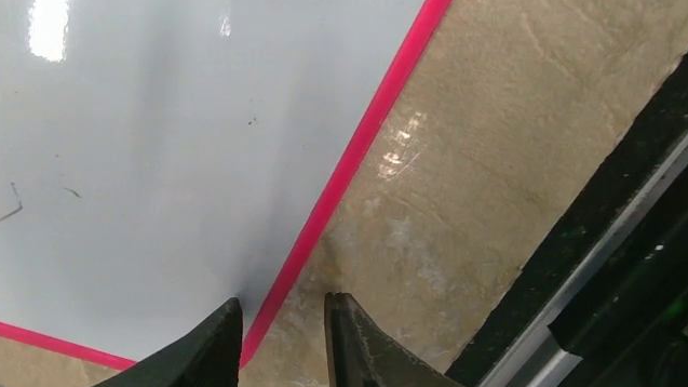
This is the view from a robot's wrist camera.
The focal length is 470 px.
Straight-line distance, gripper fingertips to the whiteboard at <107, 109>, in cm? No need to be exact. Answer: 8
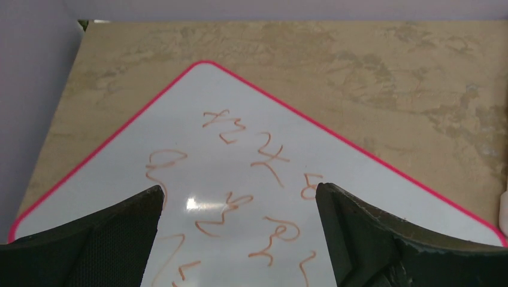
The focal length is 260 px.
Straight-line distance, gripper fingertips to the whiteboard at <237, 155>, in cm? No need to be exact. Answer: 15
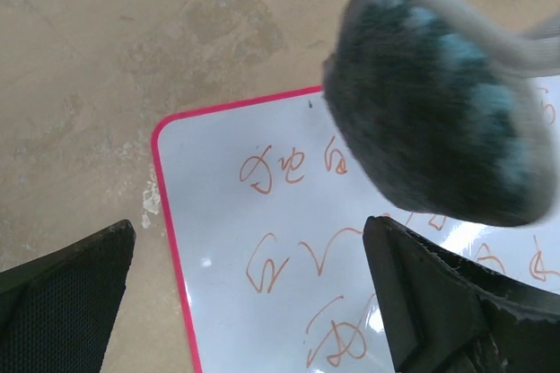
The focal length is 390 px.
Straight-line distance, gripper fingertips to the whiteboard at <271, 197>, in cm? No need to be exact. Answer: 18
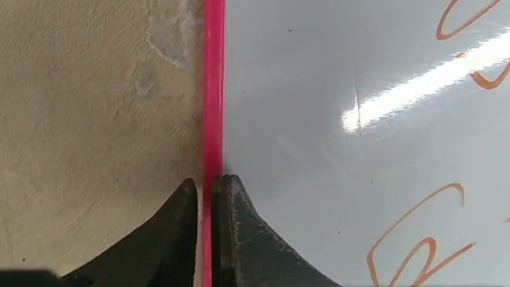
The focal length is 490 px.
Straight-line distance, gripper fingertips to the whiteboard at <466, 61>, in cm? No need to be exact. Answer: 9
